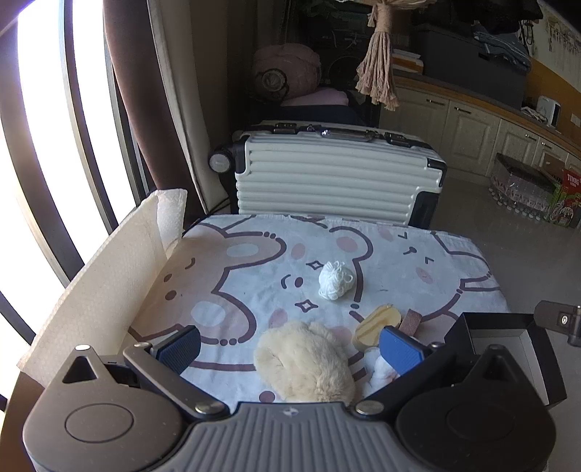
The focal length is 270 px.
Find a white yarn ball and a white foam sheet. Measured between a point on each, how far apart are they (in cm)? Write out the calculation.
White yarn ball: pixel (335, 280), depth ≈ 43.1 cm
White foam sheet: pixel (109, 276), depth ≈ 35.1 cm
Difference across the image ≈ 35.1 cm
Depth difference = 43.1 - 35.1 = 8.0 cm
Straight-line distance = √(difference across the image² + depth difference²) = √(35.1² + 8.0²) = 36.0 cm
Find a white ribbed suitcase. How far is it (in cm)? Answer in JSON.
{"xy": [334, 174], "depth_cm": 55.7}
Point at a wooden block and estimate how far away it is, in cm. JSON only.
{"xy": [376, 321], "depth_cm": 39.4}
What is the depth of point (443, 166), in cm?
51.0
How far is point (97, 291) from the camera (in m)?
0.322
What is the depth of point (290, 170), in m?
0.560
